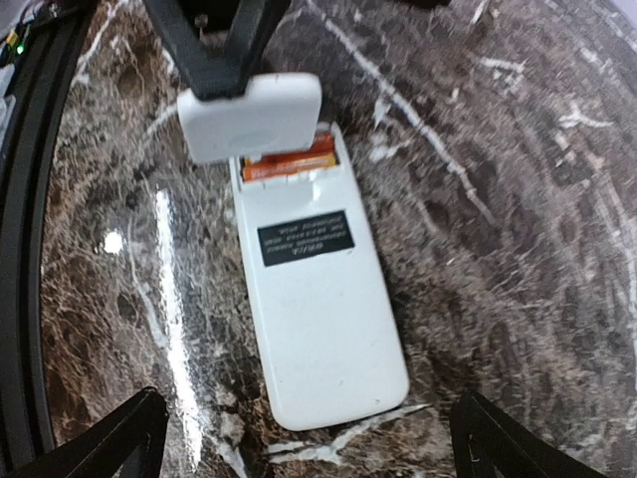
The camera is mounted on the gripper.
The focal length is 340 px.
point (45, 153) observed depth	171 millimetres
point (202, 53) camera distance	93 millimetres
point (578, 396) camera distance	128 millimetres
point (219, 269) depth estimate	149 millimetres
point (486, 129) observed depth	180 millimetres
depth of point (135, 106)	181 millimetres
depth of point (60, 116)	181 millimetres
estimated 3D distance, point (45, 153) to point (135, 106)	70 millimetres
